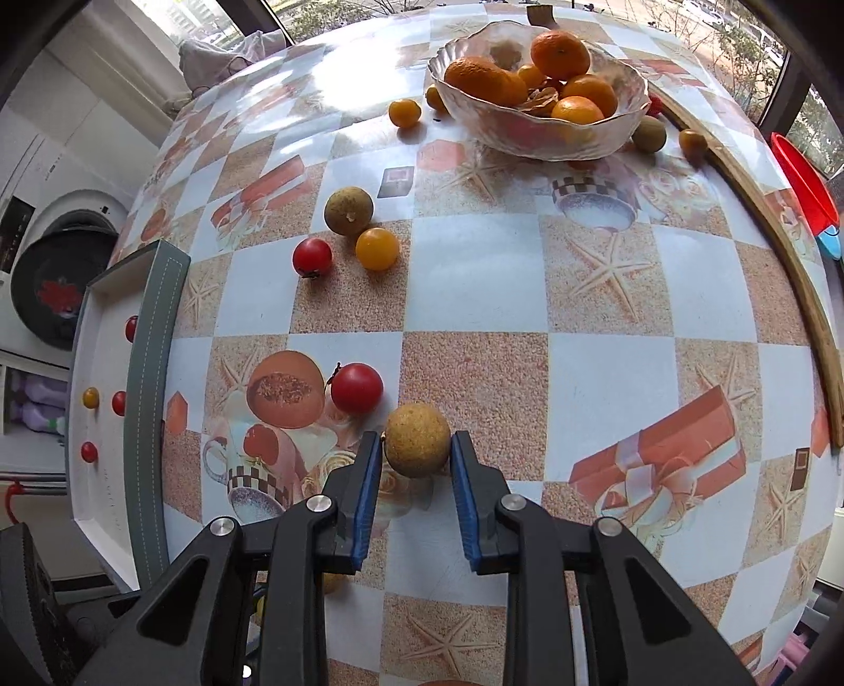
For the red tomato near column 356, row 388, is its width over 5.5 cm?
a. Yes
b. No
b. No
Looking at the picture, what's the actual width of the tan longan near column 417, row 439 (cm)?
2.3 cm
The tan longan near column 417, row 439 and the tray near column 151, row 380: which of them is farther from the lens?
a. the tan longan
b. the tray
b. the tray
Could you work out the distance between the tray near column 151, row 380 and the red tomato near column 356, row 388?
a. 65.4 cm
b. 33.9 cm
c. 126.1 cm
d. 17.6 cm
d. 17.6 cm
